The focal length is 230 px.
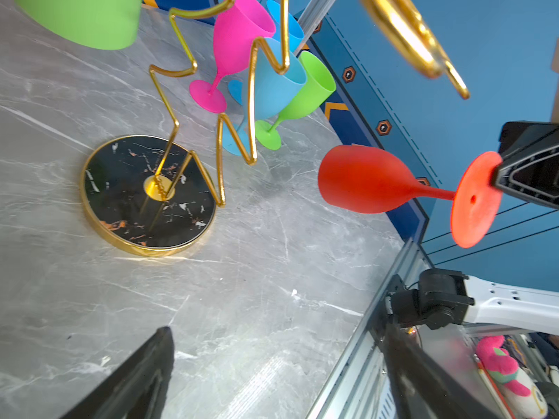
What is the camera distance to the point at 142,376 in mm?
72

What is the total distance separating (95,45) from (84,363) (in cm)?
25.5

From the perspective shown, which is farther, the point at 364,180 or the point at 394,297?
the point at 394,297

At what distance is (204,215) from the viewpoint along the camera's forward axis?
12.71 inches

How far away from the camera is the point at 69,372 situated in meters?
0.21

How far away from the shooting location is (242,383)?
0.932 feet

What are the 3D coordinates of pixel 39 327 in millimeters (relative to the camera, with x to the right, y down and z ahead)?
(-208, 96, 206)

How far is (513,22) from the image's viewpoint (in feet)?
1.65

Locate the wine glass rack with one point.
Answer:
(149, 196)

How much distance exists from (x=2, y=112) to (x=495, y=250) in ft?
3.20

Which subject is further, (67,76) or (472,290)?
(472,290)

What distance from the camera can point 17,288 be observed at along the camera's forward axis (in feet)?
0.68

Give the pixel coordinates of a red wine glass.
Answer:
[362, 179]

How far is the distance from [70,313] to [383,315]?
0.50 metres

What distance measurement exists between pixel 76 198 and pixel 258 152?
30.1 centimetres

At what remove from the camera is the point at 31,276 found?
0.706 ft

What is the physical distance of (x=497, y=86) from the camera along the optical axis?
0.54 metres

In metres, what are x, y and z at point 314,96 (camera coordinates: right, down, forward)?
(0.060, -0.183, 0.404)

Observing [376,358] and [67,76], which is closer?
[67,76]
